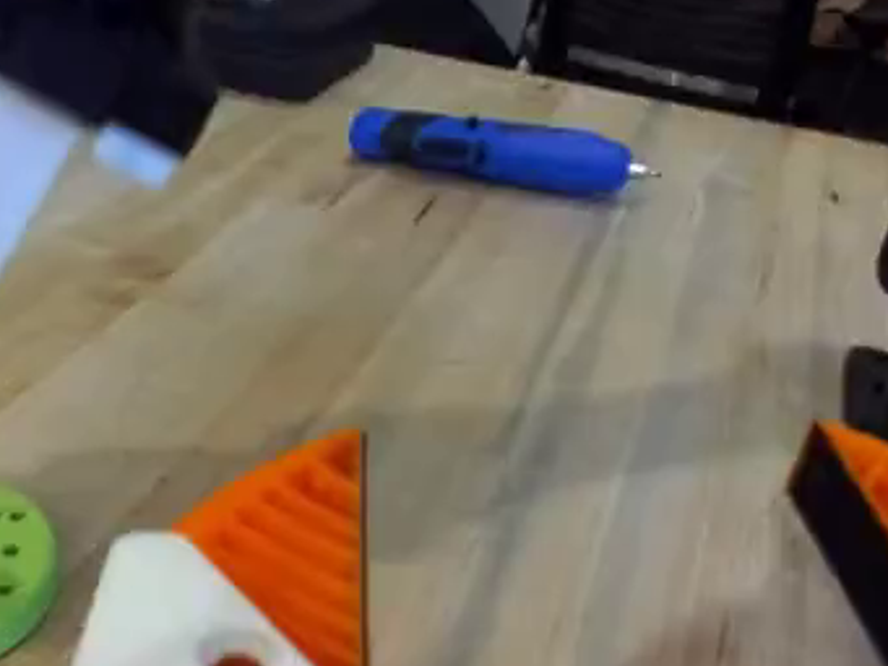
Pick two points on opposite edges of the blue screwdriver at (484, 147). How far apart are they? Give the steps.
Real size ≈ 24.0 cm
Edges: (353, 127), (657, 175)
Size in the image = sqrt((657 - 353)^2 + (175 - 127)^2) = 308 px
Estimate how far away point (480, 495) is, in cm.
42.9
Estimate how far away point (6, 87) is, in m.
0.208
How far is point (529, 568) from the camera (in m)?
0.395
